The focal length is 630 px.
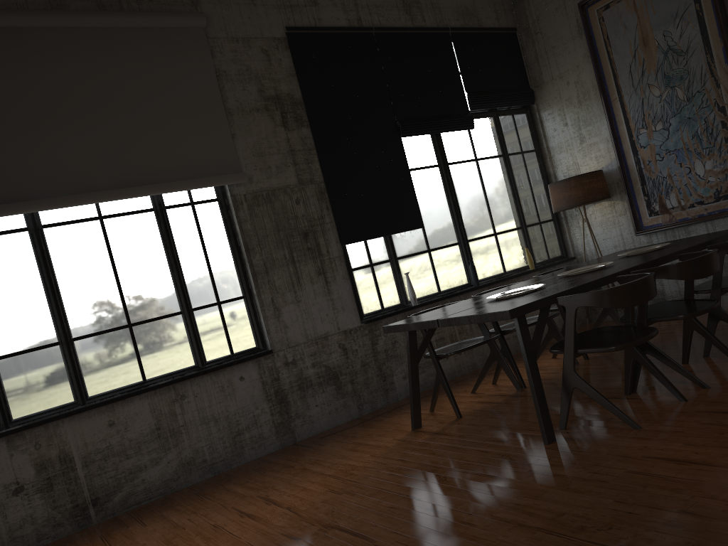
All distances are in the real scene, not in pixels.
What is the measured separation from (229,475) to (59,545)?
1.49 metres

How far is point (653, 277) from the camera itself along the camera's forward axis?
14.7 feet

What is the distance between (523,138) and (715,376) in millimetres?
4955

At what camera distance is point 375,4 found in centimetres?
775

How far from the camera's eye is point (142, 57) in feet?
19.9

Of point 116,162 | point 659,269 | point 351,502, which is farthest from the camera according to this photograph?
point 116,162

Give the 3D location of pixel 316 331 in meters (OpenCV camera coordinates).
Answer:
(-0.51, 0.41, 6.80)

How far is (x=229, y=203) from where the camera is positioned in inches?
257

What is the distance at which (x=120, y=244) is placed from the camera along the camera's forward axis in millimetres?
5923

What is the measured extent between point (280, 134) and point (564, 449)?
441 cm

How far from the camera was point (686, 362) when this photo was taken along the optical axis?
5.64 m

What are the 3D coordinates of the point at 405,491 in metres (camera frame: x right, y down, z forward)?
(0.28, 1.35, 4.29)

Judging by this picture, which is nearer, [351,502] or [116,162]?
[351,502]

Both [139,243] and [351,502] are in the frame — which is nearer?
[351,502]

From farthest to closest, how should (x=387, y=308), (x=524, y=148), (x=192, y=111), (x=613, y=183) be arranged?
(x=524, y=148), (x=613, y=183), (x=387, y=308), (x=192, y=111)

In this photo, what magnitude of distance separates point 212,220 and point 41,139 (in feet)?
5.52

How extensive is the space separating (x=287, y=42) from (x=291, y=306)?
296 cm

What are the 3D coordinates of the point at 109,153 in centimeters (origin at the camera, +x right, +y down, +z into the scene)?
(-236, -130, 583)

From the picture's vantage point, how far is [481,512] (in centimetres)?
362

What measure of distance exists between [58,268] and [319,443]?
2.92 meters

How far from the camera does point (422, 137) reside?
8.04 m

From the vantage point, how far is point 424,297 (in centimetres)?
775

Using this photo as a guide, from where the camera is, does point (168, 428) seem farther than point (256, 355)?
No
